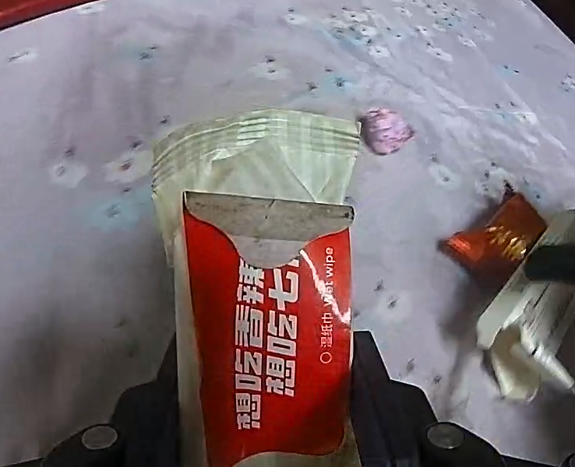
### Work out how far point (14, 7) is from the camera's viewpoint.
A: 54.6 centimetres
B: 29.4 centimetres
B

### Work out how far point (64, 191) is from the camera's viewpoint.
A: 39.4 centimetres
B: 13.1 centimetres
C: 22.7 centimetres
C

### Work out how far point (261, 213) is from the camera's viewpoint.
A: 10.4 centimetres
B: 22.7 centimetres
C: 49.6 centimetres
A

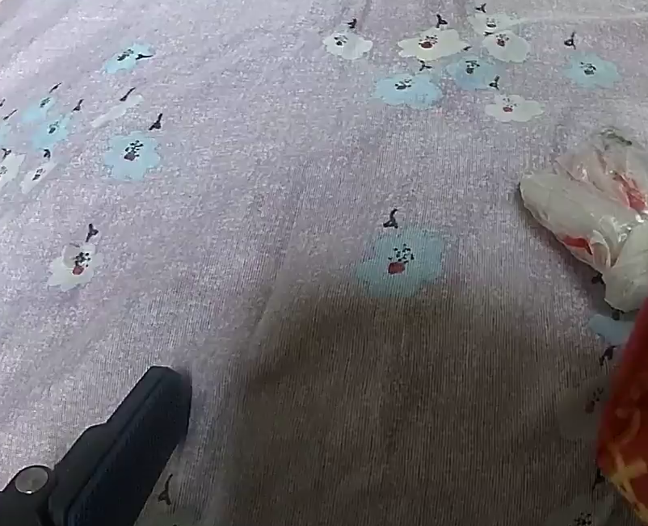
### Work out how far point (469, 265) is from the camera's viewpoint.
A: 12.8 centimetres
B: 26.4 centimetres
A

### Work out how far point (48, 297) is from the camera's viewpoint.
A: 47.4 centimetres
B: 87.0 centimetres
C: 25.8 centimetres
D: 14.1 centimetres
D

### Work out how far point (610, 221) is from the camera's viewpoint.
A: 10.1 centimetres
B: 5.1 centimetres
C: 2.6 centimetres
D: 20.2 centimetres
A

